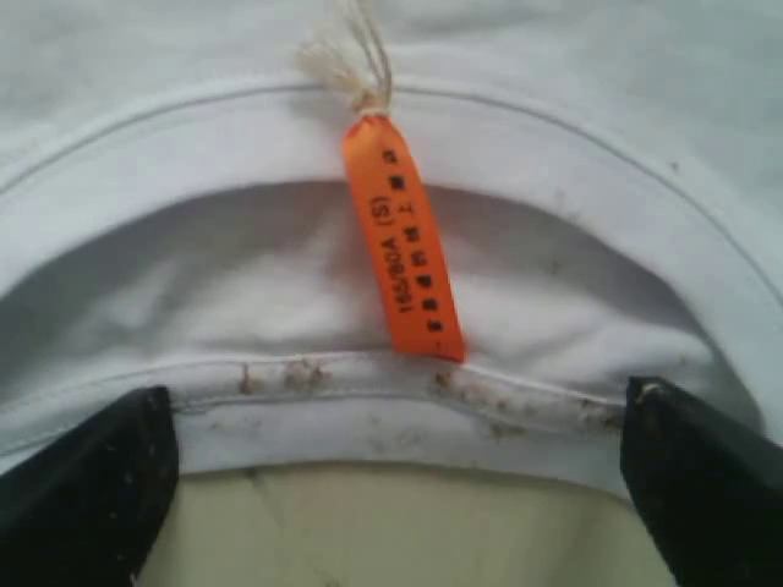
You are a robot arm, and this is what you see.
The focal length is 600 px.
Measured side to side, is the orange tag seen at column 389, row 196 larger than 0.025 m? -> No
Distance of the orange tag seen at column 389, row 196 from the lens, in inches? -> 4.2
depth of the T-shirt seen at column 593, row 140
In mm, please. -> 125
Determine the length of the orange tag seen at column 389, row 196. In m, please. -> 0.048
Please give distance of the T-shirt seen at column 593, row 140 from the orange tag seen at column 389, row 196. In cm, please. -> 4.8
